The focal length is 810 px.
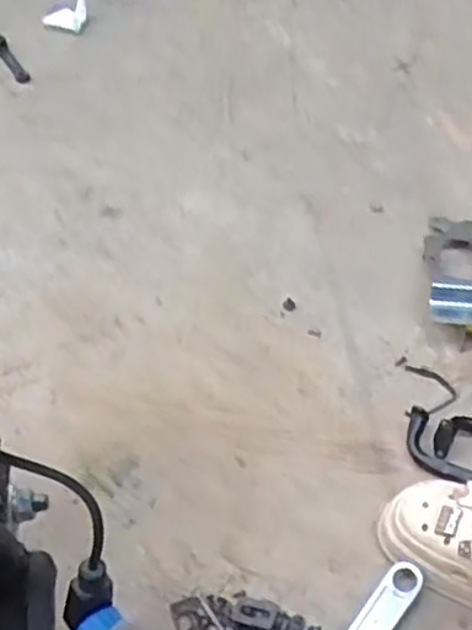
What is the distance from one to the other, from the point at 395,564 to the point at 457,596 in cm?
7.0

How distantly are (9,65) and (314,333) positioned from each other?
732 mm

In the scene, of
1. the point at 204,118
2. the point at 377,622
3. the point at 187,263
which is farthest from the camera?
the point at 204,118

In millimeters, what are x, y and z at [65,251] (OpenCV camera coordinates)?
(-225, -83, 1131)

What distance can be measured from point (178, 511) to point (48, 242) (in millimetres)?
455

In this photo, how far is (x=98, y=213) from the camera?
3.876 feet

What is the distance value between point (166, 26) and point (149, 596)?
1.043m

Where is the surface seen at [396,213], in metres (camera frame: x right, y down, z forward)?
(0.231, -0.146, 1.165)

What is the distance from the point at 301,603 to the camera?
2.640 ft

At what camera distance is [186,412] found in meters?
0.960

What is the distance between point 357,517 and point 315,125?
0.683 meters

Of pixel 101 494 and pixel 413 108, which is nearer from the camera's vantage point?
pixel 101 494

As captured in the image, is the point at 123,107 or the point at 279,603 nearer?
the point at 279,603

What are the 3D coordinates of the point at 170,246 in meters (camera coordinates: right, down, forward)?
(-0.088, -0.092, 1.139)

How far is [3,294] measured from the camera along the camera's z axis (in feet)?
3.595

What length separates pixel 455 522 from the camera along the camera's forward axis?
2.557 ft

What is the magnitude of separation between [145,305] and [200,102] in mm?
397

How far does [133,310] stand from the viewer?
104.9 centimetres

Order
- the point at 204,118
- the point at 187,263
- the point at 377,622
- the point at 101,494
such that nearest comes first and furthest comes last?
the point at 377,622 < the point at 101,494 < the point at 187,263 < the point at 204,118

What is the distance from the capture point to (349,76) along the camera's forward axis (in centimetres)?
135.3

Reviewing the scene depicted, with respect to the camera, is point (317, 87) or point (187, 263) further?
point (317, 87)

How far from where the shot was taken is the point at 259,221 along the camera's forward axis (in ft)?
3.747

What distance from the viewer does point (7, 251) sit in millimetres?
1142
